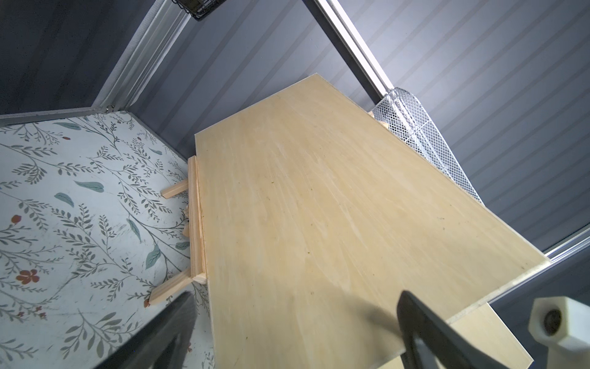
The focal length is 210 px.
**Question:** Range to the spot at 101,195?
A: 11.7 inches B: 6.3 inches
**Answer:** A

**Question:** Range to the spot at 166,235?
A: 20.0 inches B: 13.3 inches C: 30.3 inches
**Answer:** B

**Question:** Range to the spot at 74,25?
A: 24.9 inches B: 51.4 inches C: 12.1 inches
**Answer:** C

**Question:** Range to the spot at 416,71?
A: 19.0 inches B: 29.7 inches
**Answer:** A

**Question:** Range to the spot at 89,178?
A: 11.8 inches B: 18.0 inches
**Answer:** A

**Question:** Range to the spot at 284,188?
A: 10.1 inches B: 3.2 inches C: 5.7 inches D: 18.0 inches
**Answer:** A

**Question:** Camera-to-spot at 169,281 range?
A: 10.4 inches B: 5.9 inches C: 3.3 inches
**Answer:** A

